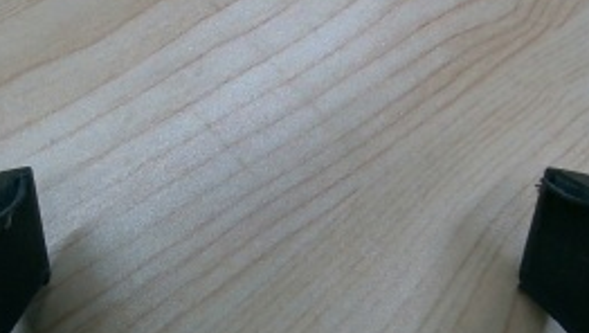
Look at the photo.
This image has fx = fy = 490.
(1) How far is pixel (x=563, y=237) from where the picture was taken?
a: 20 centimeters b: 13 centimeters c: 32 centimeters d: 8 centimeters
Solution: d: 8 centimeters
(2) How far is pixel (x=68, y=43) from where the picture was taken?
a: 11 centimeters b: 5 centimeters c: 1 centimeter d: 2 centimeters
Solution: a: 11 centimeters
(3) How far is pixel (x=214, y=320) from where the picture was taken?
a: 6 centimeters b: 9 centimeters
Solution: b: 9 centimeters
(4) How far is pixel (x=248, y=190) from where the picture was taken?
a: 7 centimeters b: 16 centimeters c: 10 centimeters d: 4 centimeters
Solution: c: 10 centimeters
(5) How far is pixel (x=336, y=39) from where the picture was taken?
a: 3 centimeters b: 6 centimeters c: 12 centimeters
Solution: c: 12 centimeters
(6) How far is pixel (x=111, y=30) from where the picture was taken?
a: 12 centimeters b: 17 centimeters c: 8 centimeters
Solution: a: 12 centimeters
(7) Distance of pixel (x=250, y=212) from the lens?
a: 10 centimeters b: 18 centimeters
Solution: a: 10 centimeters
